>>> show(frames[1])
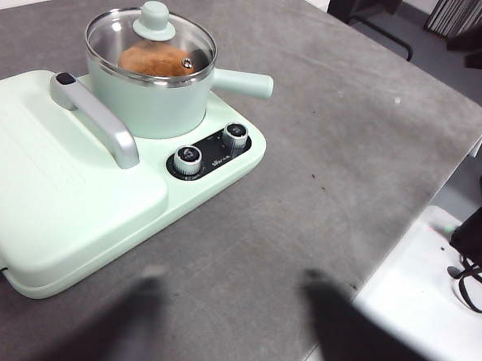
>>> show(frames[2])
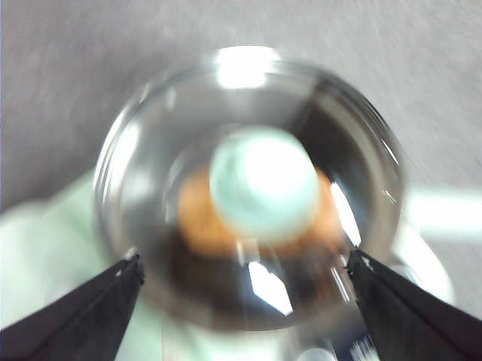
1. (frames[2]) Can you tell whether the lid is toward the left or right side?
Right.
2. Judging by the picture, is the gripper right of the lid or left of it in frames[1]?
Right.
